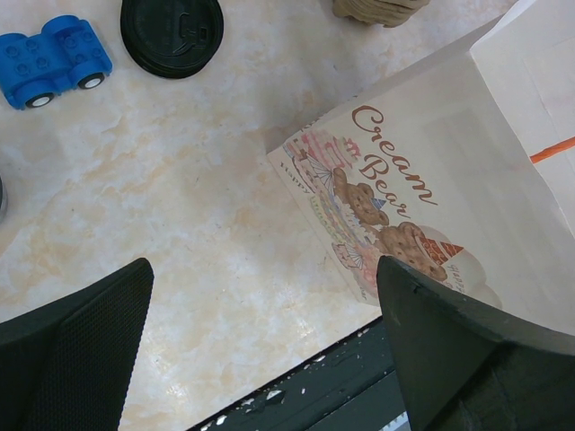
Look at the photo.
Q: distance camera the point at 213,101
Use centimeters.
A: 41.2
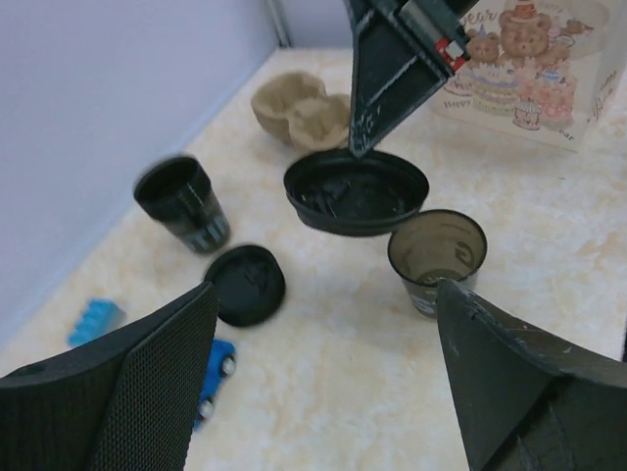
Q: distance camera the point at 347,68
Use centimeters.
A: 81.2
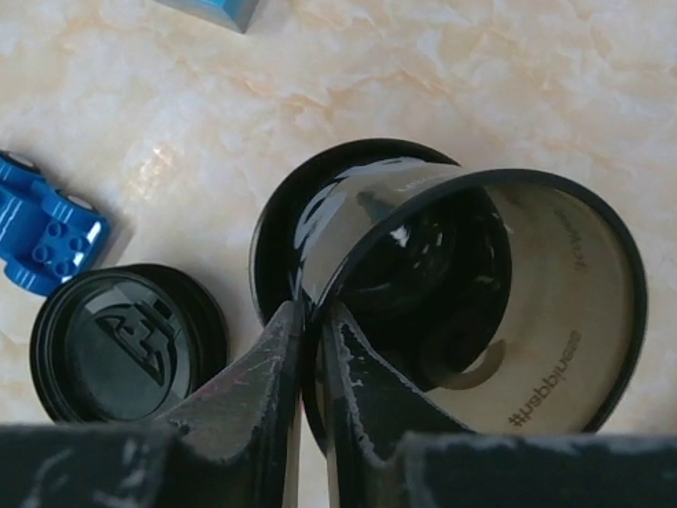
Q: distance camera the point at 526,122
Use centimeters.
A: 31.9
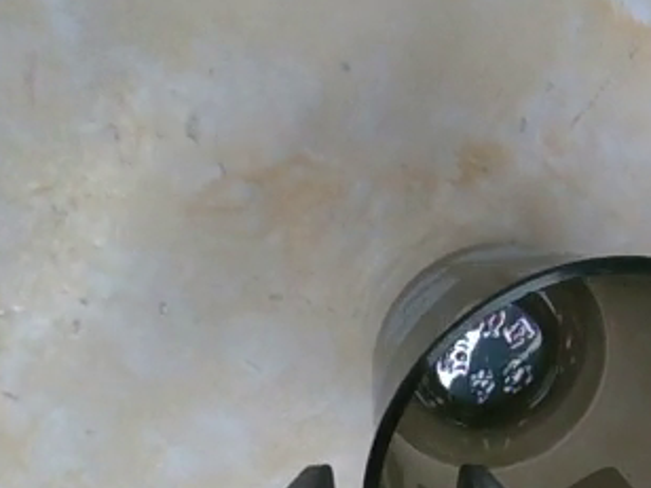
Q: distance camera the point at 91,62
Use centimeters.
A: 23.1
